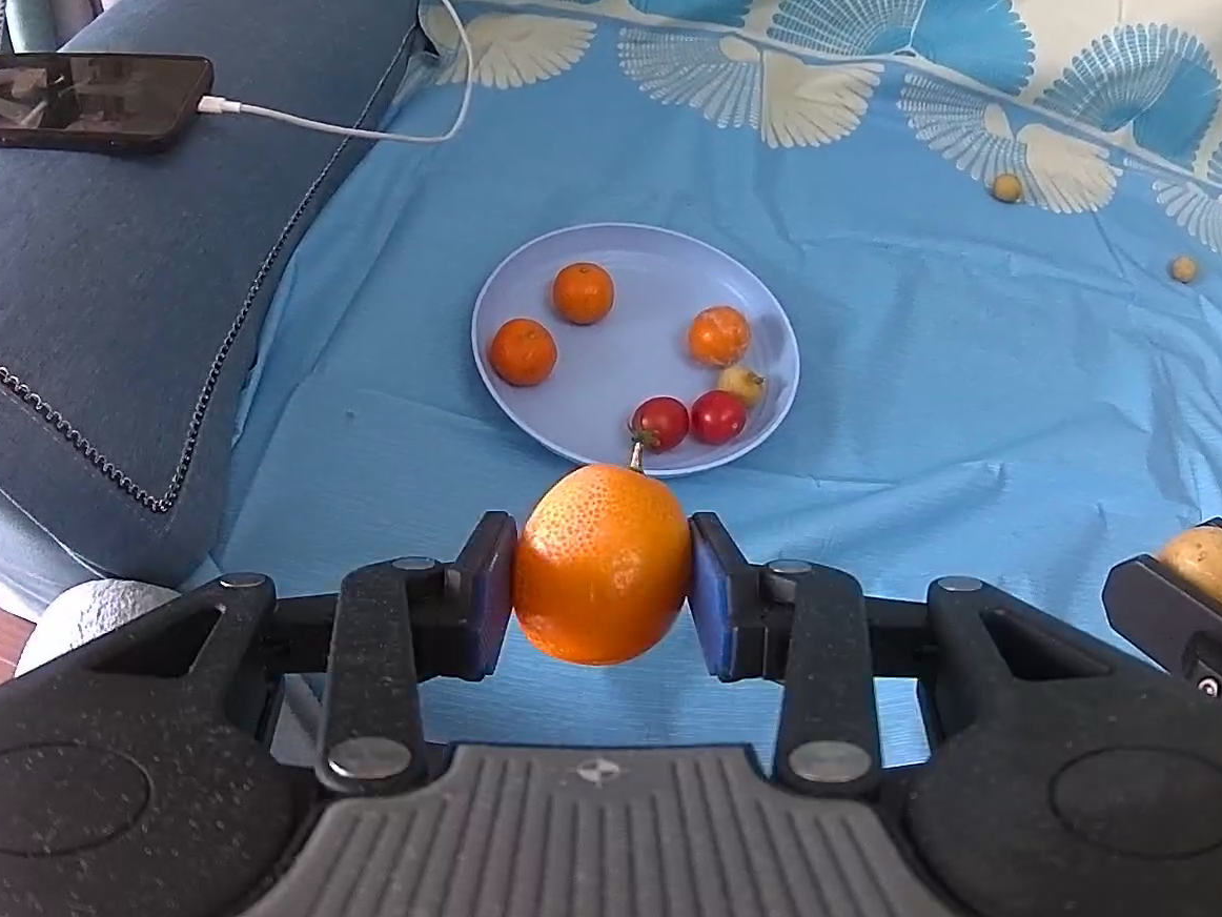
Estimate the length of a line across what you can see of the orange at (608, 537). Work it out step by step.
Real size ~ 3.6 cm
Edges: (580, 663), (624, 468)
Size in pixels = sqrt((624 - 580)**2 + (663 - 468)**2) = 200 px
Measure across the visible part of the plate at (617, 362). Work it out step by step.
Real size ~ 19.5 cm
Edges: (472, 322), (799, 373)
Size in pixels = sqrt((799 - 472)**2 + (373 - 322)**2) = 331 px
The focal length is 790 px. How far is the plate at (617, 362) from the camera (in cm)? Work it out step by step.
Depth = focal length * real size / size in pixels = 790 * 19.5 / 331 = 46.5 cm
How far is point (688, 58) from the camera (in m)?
0.70
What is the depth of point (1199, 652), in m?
0.11
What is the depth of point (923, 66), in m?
0.67
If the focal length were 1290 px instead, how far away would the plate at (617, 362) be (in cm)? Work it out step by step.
Depth = focal length * real size / size in pixels = 1290 * 19.5 / 331 = 76.0 cm
